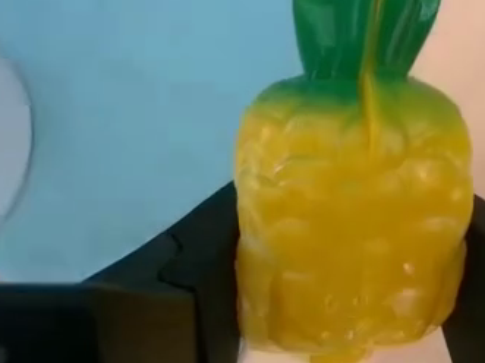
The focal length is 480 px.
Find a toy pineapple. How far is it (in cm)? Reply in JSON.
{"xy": [352, 179], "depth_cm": 7.1}
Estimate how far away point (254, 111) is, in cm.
8.0
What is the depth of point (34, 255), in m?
0.195
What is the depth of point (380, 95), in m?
0.076
